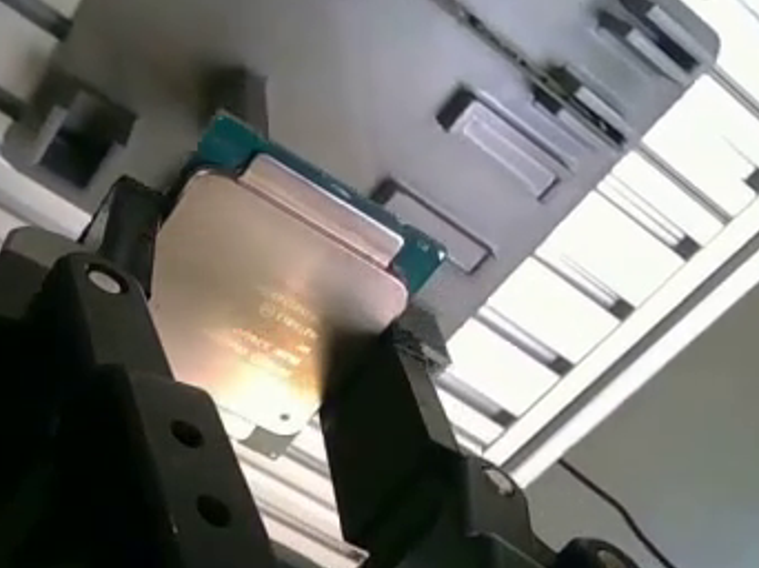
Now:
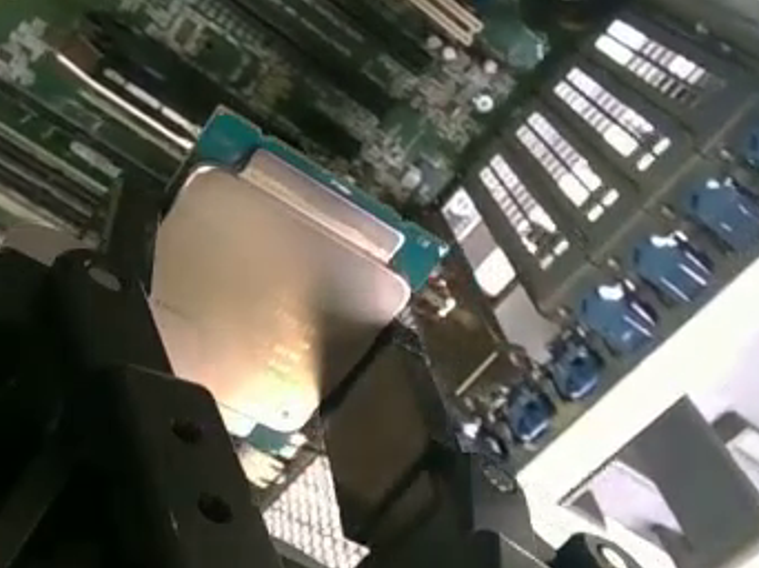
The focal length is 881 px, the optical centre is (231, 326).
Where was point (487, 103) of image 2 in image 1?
out of view
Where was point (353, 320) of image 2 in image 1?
moved
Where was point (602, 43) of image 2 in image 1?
out of view
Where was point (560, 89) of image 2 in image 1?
out of view
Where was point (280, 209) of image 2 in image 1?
moved
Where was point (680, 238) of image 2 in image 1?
out of view
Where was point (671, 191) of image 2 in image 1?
out of view
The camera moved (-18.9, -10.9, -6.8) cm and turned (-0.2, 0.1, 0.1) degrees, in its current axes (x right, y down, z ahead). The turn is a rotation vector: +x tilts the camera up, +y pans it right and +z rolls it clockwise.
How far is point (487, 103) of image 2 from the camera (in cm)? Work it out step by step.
Same point in image 1: out of view, so can't triangulate
Depth ≈ 34.1 cm
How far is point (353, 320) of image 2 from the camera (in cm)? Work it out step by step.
Same point in image 1: it moved, so can't triangulate
Depth ≈ 15.2 cm
